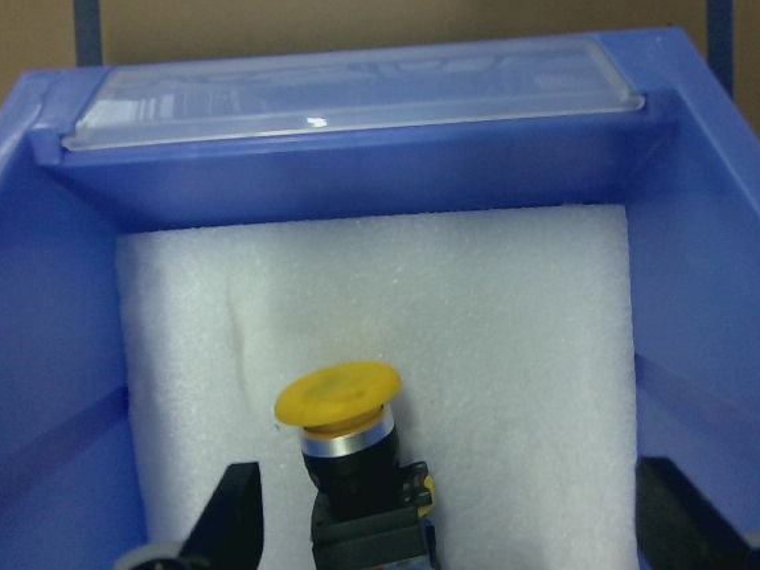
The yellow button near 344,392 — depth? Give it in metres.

around 0.181 meters

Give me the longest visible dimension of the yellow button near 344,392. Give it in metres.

around 0.038 meters

